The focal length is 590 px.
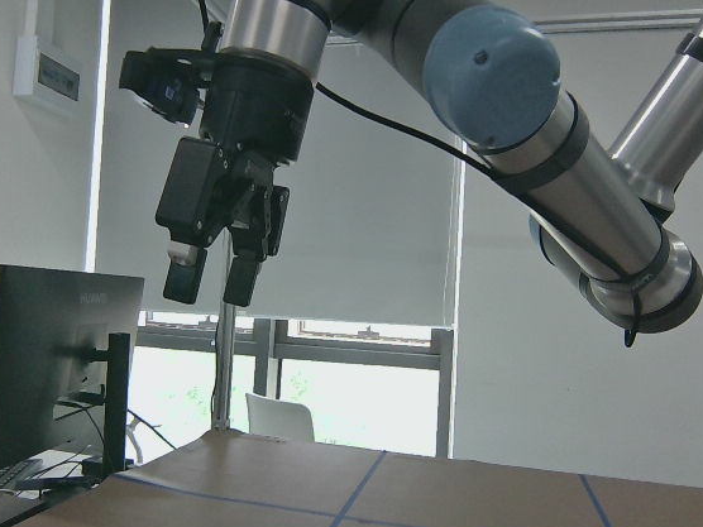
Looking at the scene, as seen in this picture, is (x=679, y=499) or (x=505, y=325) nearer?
(x=679, y=499)

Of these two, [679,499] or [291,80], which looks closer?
[291,80]

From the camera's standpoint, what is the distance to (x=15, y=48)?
233.2 cm

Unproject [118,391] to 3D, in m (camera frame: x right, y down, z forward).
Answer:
(-0.444, 0.243, 1.113)

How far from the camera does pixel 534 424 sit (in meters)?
2.38

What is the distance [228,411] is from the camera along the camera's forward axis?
136.8 cm

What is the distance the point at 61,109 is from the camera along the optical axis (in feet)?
8.43

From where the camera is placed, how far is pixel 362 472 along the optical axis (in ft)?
3.81

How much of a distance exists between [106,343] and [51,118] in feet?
5.75

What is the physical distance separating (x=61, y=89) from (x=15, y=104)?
25.0 centimetres

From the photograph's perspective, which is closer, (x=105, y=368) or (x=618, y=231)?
(x=618, y=231)

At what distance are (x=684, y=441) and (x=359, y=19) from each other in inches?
93.29

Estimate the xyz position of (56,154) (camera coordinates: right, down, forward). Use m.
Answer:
(-1.313, -0.484, 2.596)

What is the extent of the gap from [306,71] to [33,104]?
2469 mm

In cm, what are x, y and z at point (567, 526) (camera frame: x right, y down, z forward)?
(37.3, 45.6, 101.8)

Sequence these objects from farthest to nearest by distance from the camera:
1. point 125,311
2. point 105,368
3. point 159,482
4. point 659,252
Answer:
point 125,311, point 105,368, point 159,482, point 659,252

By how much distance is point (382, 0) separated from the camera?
427 mm

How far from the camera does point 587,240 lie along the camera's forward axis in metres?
0.52

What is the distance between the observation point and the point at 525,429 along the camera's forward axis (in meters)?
2.38

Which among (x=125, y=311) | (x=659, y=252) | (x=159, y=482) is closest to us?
(x=659, y=252)

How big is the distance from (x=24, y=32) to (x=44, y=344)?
1.94 m

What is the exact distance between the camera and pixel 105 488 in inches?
38.60

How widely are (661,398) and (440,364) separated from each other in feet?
2.87
